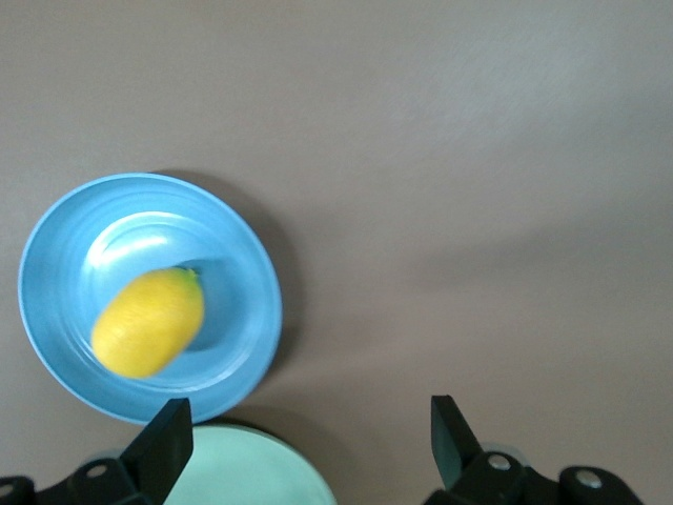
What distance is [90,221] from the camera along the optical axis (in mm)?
298

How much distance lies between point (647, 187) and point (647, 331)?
11.2cm

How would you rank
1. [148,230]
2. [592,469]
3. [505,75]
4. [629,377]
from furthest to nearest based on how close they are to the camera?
1. [629,377]
2. [148,230]
3. [505,75]
4. [592,469]

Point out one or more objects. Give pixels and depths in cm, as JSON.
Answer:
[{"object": "blue plate", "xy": [247, 274], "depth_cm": 30.3}, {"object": "lemon", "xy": [147, 321], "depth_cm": 26.0}]

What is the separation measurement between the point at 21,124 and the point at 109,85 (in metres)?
0.075

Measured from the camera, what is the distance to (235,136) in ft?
0.970

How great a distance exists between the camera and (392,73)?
0.283m

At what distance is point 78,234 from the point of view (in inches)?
11.80

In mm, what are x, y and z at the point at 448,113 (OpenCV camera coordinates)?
(77, -100, 287)

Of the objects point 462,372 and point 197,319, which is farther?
point 462,372

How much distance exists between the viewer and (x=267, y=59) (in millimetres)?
284

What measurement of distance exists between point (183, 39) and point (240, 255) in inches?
6.17

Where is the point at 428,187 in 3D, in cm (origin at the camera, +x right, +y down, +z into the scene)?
(6.5, -4.9, 29.8)

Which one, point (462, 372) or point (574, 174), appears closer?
point (574, 174)

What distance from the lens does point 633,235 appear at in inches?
11.81

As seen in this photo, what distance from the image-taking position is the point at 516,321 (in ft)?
1.039

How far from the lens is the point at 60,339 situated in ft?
1.024

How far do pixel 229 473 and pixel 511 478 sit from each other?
1.035ft
